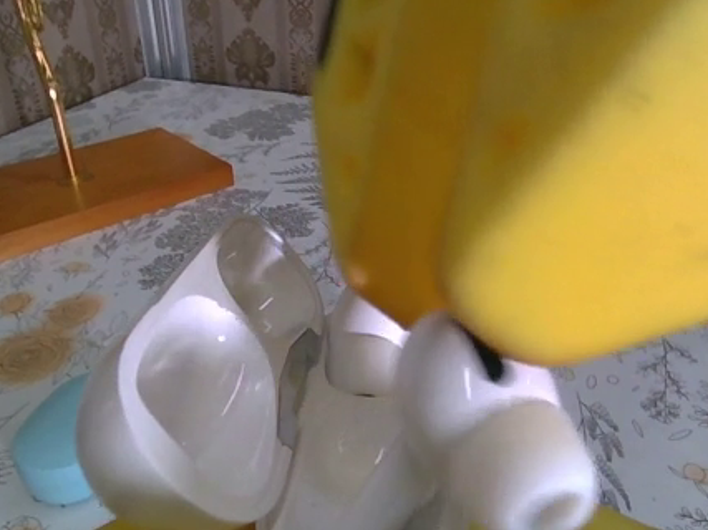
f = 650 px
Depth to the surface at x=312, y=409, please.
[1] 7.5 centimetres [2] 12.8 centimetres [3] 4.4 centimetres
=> 1
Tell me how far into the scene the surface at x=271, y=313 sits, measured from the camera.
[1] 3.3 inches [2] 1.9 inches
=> 1
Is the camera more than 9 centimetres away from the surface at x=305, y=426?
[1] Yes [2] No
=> 2
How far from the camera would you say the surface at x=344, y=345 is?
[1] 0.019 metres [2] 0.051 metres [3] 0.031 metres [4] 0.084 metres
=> 4
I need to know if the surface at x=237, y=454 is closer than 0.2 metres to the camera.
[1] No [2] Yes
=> 2
